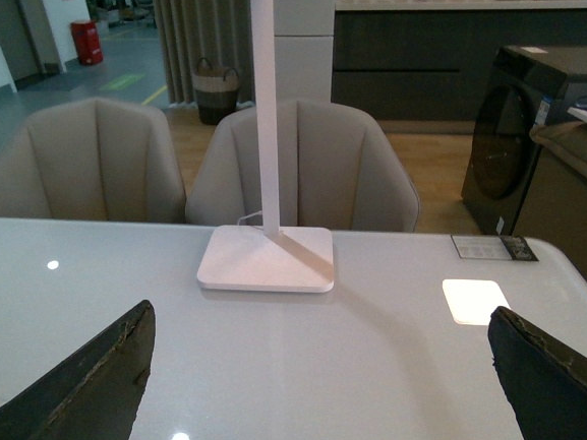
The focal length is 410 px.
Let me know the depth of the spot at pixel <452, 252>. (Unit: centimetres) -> Approximately 73.3 centimetres.
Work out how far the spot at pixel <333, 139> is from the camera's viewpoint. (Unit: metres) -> Somewhere near 0.926 metres.
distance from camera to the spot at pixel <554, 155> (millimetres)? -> Estimated at 1509 millimetres.
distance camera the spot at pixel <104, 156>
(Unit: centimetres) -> 95.7 centimetres, roughly.
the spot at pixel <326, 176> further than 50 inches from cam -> No
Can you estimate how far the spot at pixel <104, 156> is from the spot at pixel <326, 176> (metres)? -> Just about 0.529 metres.
